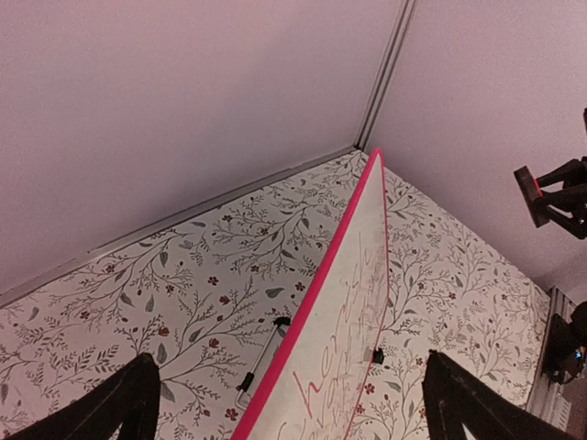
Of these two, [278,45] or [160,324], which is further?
[278,45]

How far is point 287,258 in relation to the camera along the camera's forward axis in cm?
55.1

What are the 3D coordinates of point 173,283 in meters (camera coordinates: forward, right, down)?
(0.461, -0.184, 0.107)

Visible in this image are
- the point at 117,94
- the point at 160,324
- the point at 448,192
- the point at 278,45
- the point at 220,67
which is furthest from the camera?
the point at 448,192

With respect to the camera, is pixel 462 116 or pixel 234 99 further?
pixel 462 116

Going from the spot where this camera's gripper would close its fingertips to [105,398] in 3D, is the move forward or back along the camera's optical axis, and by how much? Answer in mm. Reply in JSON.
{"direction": "back", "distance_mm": 33}

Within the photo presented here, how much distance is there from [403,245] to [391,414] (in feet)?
1.185

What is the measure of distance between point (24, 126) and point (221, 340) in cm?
39.5

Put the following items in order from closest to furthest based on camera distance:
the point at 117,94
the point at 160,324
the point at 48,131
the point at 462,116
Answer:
the point at 48,131 → the point at 117,94 → the point at 160,324 → the point at 462,116

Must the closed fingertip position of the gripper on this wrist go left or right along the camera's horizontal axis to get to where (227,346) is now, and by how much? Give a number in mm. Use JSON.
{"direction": "left", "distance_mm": 88}

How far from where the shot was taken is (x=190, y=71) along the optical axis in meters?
0.421

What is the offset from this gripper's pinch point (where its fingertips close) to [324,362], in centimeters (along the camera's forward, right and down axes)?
(12.2, 2.5, 5.8)

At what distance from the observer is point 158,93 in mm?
406

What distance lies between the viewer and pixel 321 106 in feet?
2.341

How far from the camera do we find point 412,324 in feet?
1.610

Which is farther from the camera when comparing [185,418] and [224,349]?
[224,349]

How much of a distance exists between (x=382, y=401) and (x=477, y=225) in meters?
0.594

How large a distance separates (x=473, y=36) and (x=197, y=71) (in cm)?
64.6

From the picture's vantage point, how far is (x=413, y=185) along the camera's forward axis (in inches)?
34.72

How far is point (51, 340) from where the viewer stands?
335 mm

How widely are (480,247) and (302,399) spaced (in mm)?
691

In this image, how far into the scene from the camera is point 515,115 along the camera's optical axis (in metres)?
0.591

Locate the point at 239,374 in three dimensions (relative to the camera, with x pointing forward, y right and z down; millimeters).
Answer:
(381, -69, 214)

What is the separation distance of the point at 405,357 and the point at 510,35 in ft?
2.389

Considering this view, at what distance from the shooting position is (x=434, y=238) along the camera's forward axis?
67.4cm

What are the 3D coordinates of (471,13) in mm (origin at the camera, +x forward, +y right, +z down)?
(560, 439, -492)

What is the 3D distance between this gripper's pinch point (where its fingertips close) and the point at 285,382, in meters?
0.074
